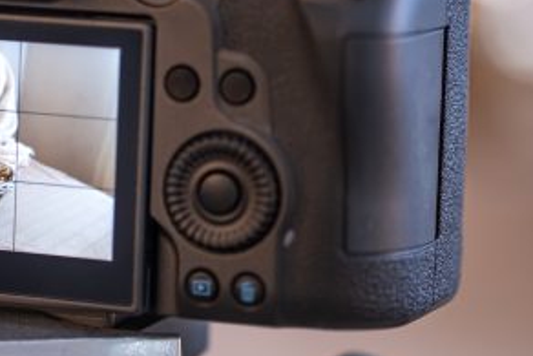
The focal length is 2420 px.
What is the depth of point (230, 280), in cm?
47.0
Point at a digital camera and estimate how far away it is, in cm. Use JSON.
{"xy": [110, 77], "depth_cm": 47.0}
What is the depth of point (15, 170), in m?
0.480
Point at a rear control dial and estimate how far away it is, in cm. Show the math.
Pixel: (221, 192)
Edge pixels: (196, 137), (247, 247)
Span in pixels = sqrt((247 - 196)^2 + (247 - 137)^2) = 121 px
True span ≈ 2.3 cm
Distance from the camera = focal length * true span / span in pixels = 2420 * 2.3 / 121 = 46.0 cm
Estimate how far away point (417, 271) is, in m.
0.481
